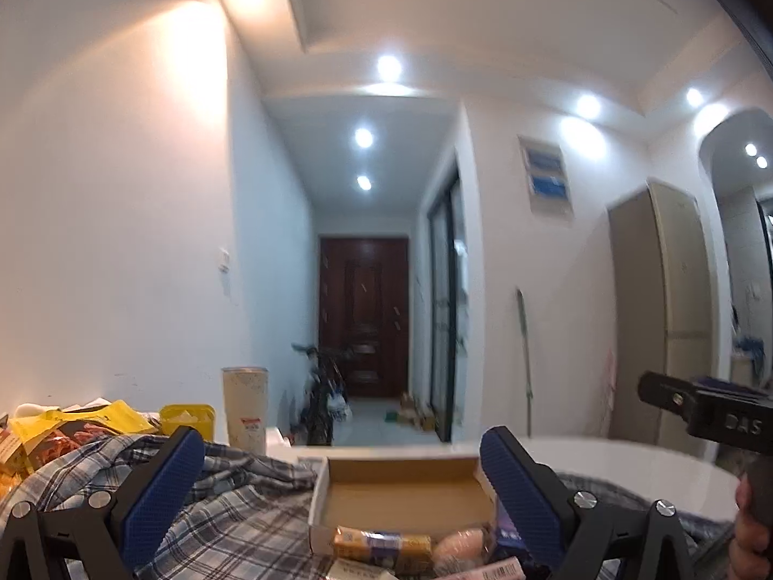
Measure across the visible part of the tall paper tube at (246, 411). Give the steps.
True size: about 7.3 cm
Endpoints: (224, 411), (267, 411)
Size in the image = 267 - 224 = 43 px
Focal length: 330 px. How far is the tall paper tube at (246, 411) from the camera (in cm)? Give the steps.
Depth = focal length * true size / size in the image = 330 * 7.3 / 43 = 56.0 cm
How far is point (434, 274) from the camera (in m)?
3.218
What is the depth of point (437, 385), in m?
3.030
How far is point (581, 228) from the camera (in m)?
1.520
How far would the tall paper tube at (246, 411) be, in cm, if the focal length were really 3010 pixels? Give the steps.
Depth = focal length * true size / size in the image = 3010 * 7.3 / 43 = 511.0 cm
